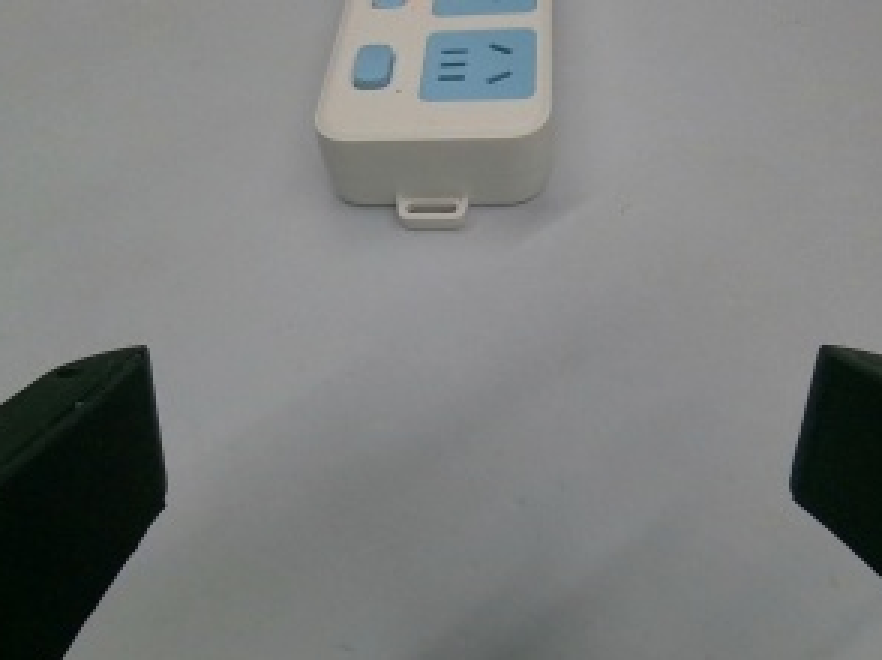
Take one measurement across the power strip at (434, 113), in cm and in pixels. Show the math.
Real span: about 6.8 cm
Edge pixels: (319, 113), (550, 113)
Span in pixels = 550 - 319 = 231 px
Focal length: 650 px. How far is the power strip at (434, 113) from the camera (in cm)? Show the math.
Depth = focal length * real span / span in pixels = 650 * 6.8 / 231 = 19.1 cm
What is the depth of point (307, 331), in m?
0.19
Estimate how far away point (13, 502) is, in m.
0.06
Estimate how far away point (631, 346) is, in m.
0.18
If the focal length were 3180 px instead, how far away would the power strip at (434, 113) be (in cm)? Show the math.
Depth = focal length * real span / span in pixels = 3180 * 6.8 / 231 = 93.6 cm
